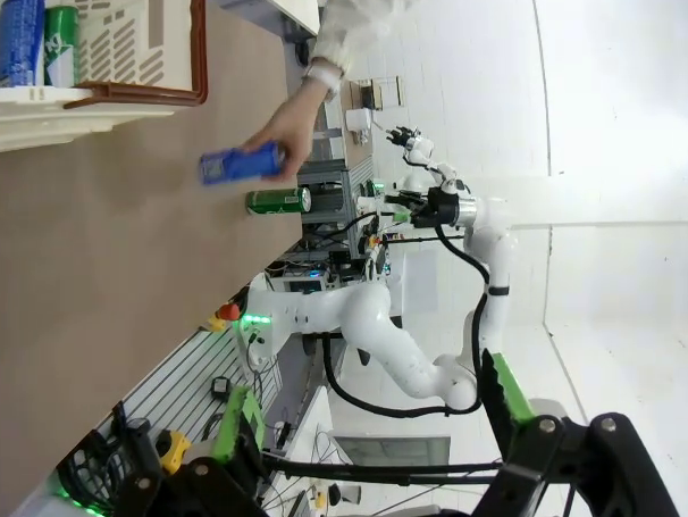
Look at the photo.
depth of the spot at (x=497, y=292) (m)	1.007
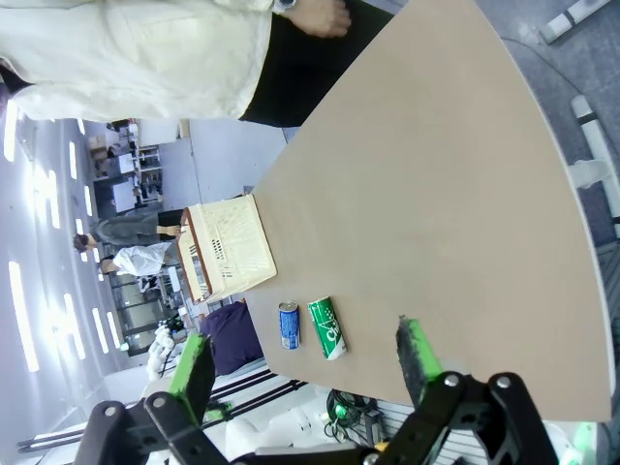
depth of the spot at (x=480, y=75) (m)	0.352
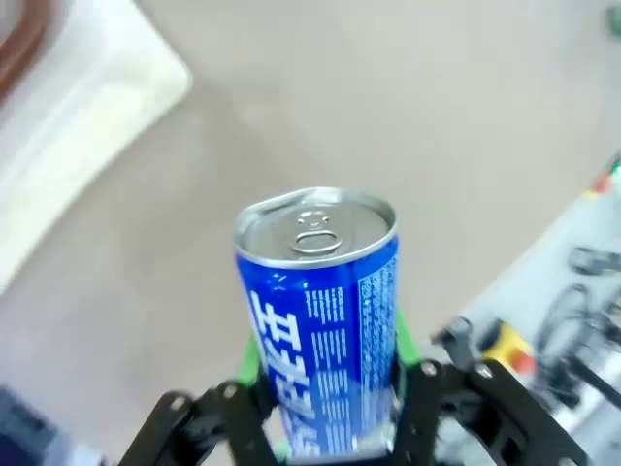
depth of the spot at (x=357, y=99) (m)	0.266
